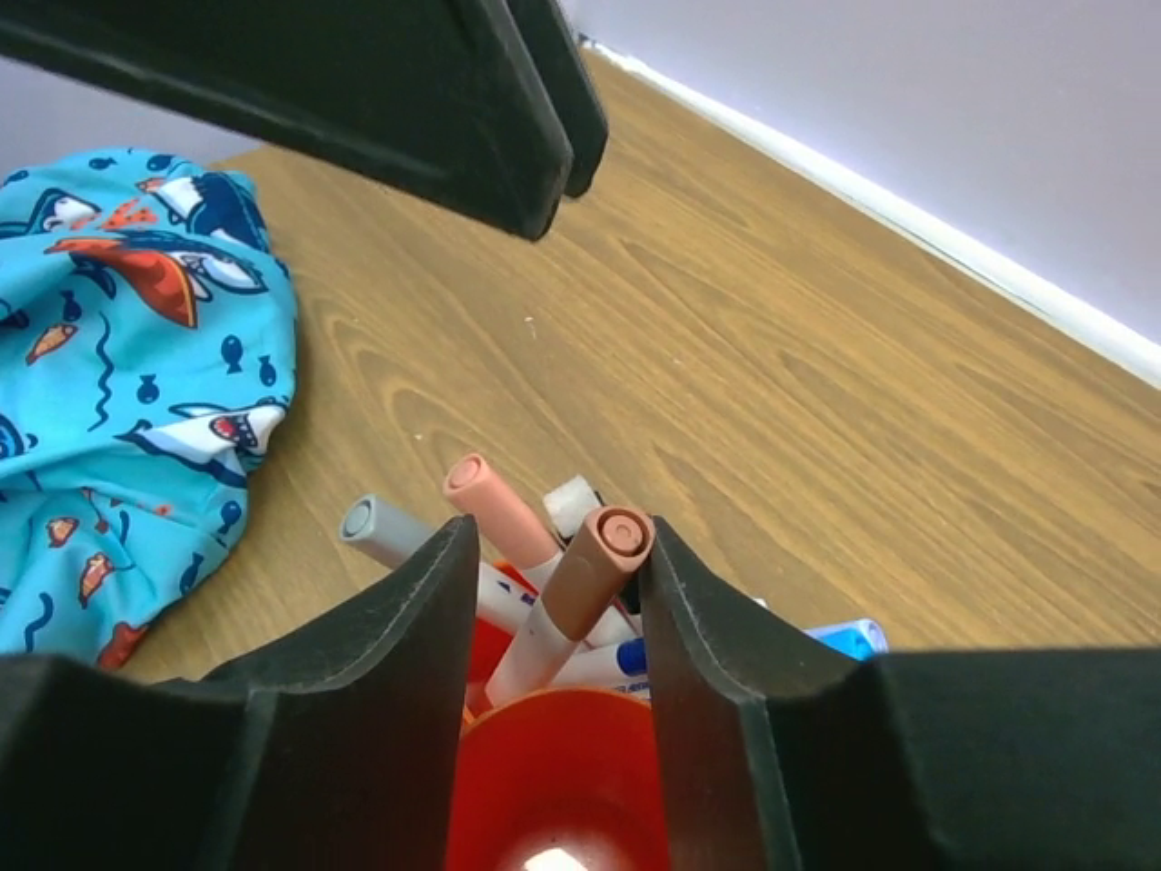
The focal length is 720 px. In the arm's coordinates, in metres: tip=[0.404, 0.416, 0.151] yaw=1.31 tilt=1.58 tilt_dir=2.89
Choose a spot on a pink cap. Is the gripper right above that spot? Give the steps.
Pink cap: pixel (478, 490)
Spot straight below the gripper: (556, 533)
Error right in the picture ≈ -0.017 m
Error up in the picture ≈ 0.011 m
Picture right, in the arm's axes = (cos(yaw), sin(yaw)) = (cos(1.31), sin(1.31)) = (0.258, 0.966)
Picture up, in the arm's axes = (-sin(yaw), cos(yaw)) = (-0.966, 0.258)
Move = error right * picture right + error up * picture up = -0.017 * (0.258, 0.966) + 0.011 * (-0.966, 0.258) = (-0.015, -0.014) m
New position = tip + move = (0.404, 0.416) + (-0.015, -0.014) = (0.389, 0.402) m
Distance to move = sqrt((-0.015)^2 + (-0.014)^2) = 0.021 m
Lined up (within 0.02 m)? 0.021 >= 0.02, so no
